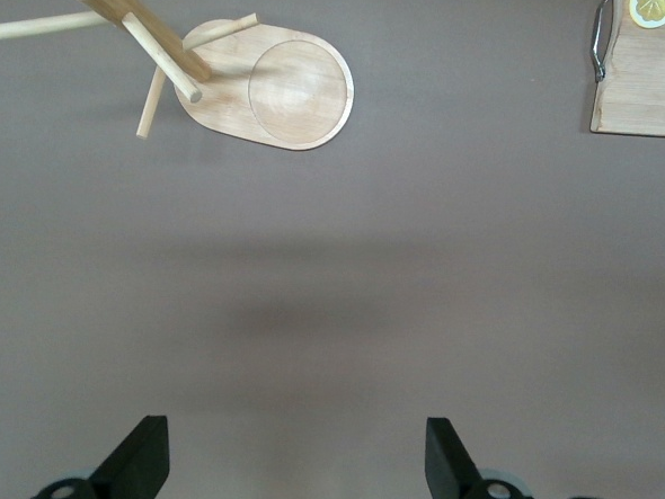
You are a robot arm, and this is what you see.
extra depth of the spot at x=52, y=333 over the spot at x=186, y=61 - 153 millimetres
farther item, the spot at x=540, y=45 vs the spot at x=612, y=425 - the spot at x=612, y=425
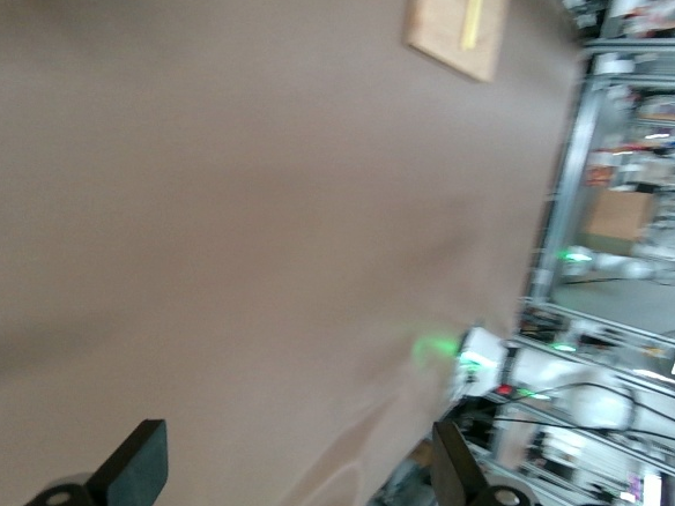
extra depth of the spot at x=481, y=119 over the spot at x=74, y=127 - 647 millimetres
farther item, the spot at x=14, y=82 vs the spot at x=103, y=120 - the spot at x=103, y=120
